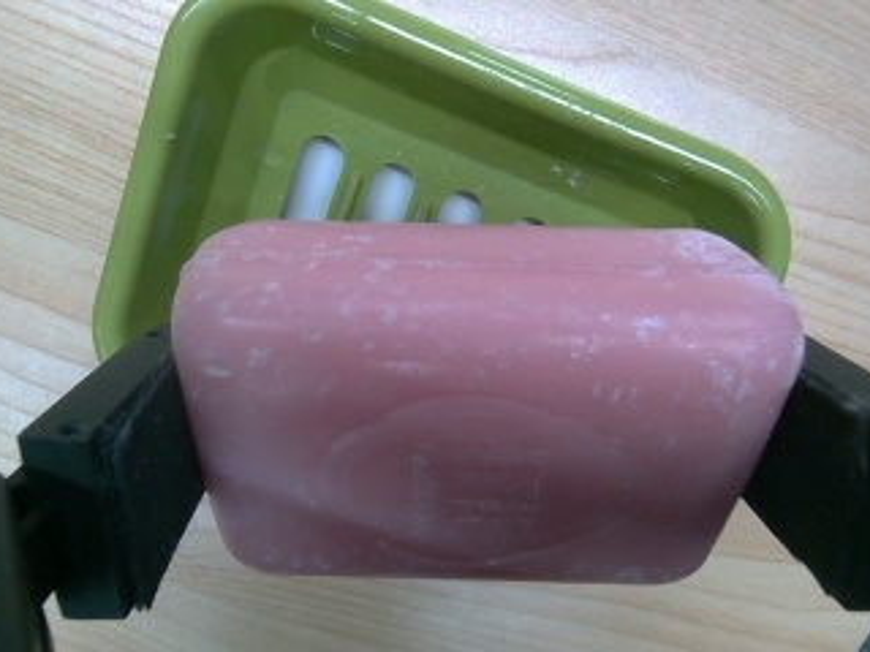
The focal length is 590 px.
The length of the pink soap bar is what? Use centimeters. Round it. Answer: 7 cm
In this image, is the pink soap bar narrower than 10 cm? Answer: Yes
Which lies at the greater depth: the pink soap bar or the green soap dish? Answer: The green soap dish
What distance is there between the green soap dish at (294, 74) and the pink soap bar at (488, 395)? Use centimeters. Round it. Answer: 9 cm
